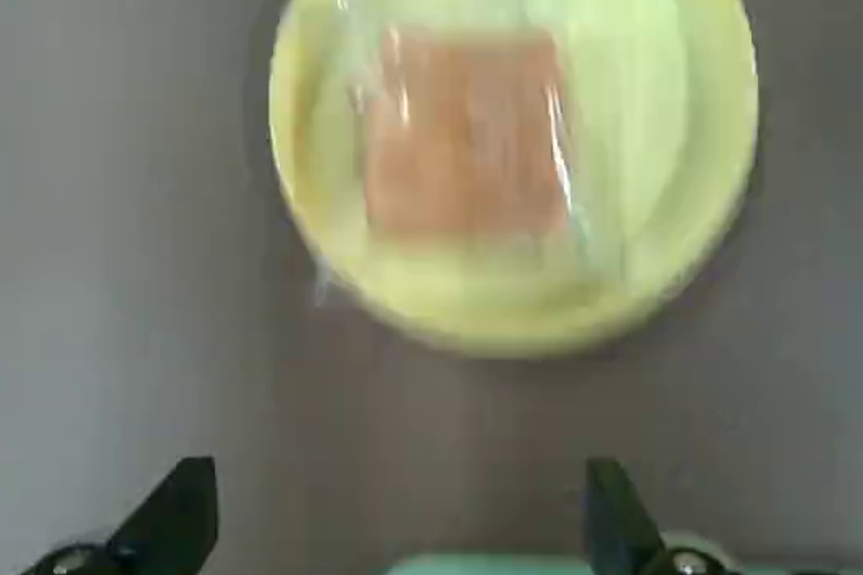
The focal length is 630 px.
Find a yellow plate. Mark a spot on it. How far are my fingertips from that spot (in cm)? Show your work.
Where the fingertips would meet: pixel (404, 467), depth ≈ 15.6 cm
Yellow plate: pixel (694, 112), depth ≈ 24.2 cm
Forward = object depth - fingertip depth = 24.2 - 15.6 = 8.6 cm
Right of the fingertips ≈ 10.8 cm
Down from the fingertips ≈ -11.0 cm
Total distance = √(forward² + right² + down²) = √(8.6² + 10.8² + (-11.0)²) = 17.7 cm
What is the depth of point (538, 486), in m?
0.264
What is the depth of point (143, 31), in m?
0.274
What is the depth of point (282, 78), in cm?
25.3
